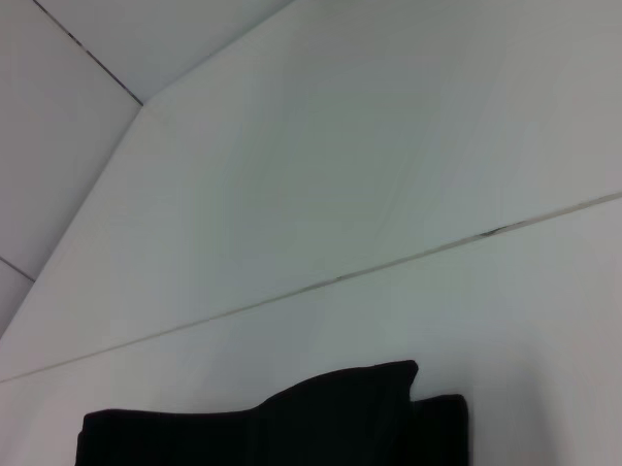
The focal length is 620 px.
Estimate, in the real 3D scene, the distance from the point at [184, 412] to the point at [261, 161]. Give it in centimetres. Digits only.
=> 28.9
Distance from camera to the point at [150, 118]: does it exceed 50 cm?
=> Yes
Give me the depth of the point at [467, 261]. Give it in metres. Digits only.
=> 0.372
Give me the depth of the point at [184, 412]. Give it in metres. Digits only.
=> 0.459
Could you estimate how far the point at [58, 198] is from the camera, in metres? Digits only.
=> 0.979
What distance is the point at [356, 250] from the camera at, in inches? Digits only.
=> 17.7
